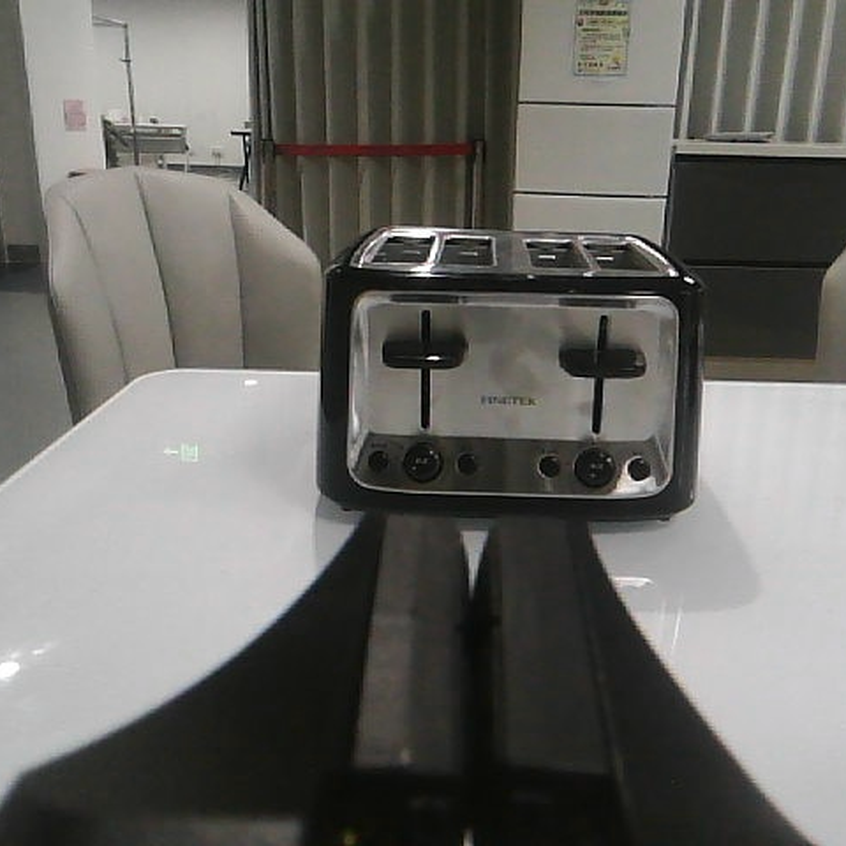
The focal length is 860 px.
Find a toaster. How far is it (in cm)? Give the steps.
Location: (512, 371)
Opposite edges: (322, 366), (701, 381)
Span in pixels = √((701 − 322)² + (381 − 366)²) = 379 px
Physical span ≈ 25.0 cm
Depth = focal length × physical span / span in pixels = 860 × 25.0 / 379 = 56.7 cm
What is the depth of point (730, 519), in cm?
62.1
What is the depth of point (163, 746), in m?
0.071
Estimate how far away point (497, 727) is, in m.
0.079
